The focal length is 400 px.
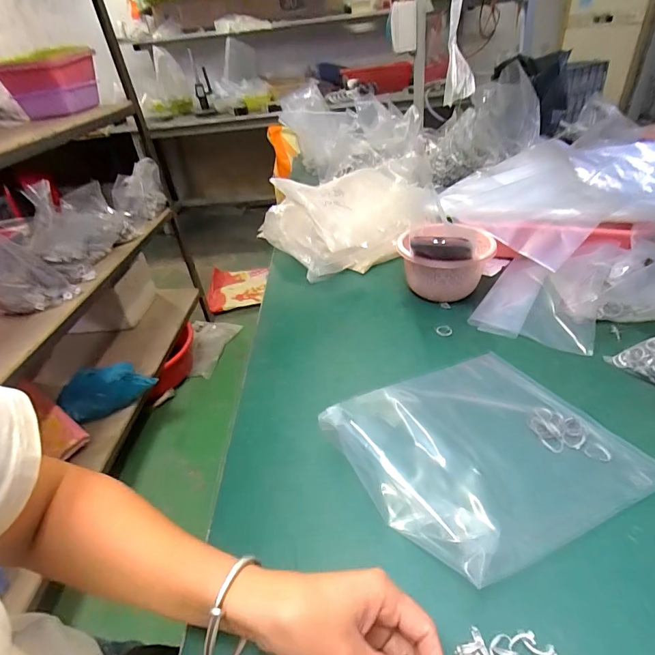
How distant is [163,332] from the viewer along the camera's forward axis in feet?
5.164

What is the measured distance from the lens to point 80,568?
289 mm

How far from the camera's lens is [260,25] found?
6.481 feet

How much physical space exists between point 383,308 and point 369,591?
444mm

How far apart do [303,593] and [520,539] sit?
0.187 m

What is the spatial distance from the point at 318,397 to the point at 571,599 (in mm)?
301

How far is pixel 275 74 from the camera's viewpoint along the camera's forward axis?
7.327 feet

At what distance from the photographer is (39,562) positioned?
0.300 meters

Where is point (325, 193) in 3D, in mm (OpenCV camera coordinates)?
(-5, -256, 765)

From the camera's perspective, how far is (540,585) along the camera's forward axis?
31.3cm

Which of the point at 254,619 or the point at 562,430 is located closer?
the point at 254,619

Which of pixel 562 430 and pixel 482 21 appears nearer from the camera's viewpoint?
pixel 562 430

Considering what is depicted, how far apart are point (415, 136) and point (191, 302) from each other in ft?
3.630

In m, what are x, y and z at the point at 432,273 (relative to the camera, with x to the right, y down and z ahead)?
(0.156, -0.080, 0.593)

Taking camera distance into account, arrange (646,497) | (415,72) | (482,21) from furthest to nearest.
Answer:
(415,72) → (482,21) → (646,497)

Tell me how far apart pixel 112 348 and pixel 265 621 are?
152.7cm

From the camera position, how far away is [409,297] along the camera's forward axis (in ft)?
2.162

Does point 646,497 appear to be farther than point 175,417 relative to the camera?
No

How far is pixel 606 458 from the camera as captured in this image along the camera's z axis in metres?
0.392

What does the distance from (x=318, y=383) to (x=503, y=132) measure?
80.4 centimetres

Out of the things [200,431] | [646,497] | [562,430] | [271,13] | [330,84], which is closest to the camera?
[646,497]

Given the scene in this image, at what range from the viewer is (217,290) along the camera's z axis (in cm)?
213.1

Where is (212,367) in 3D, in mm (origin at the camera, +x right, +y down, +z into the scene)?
(-470, 163, 1638)
